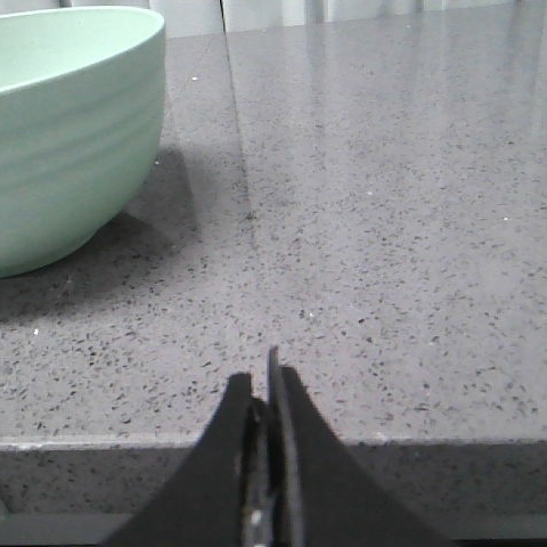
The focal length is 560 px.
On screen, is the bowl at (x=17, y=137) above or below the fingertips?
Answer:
Above.
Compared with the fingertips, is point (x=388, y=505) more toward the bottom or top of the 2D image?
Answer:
Bottom.
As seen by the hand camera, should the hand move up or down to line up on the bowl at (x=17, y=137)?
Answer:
Up.
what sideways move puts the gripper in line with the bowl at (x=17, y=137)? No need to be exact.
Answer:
87 millimetres to the left.
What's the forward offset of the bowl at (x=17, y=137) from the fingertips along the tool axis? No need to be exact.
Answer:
102 millimetres.
